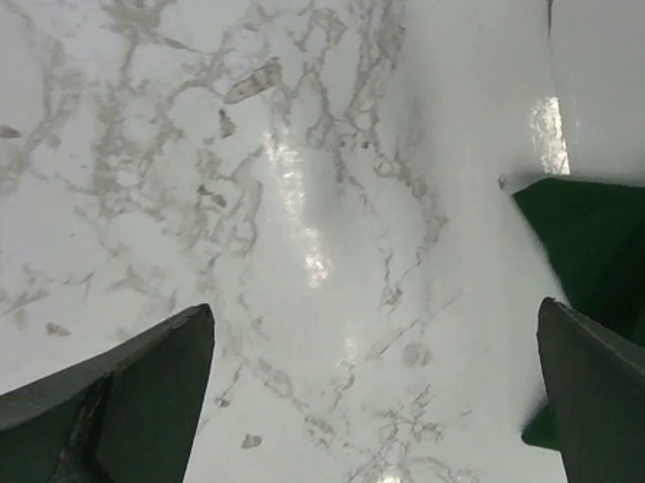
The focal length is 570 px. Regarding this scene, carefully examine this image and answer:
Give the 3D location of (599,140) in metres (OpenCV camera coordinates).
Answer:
(0.109, -0.040, 0.211)

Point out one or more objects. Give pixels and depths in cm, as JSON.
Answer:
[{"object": "shirt", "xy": [616, 246], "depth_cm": 22.1}]

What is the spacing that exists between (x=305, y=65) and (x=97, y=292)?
138mm

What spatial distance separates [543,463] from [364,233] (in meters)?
0.142

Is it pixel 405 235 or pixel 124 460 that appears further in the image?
pixel 405 235

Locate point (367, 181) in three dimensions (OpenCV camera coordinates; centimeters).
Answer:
(1.9, -2.4, 23.0)

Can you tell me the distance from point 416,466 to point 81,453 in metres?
0.213

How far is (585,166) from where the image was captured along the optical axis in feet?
0.706

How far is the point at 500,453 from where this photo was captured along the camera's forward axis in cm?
26.0

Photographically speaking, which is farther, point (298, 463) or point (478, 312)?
point (298, 463)

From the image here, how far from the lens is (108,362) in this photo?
0.347 feet

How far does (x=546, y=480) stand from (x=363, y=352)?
0.111 metres

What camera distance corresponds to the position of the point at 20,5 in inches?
9.04

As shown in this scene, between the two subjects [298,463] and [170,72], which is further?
[298,463]

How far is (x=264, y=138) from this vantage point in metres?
0.231

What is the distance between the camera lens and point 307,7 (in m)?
0.214

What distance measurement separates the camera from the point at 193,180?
0.241m

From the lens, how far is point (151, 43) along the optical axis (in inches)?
8.92
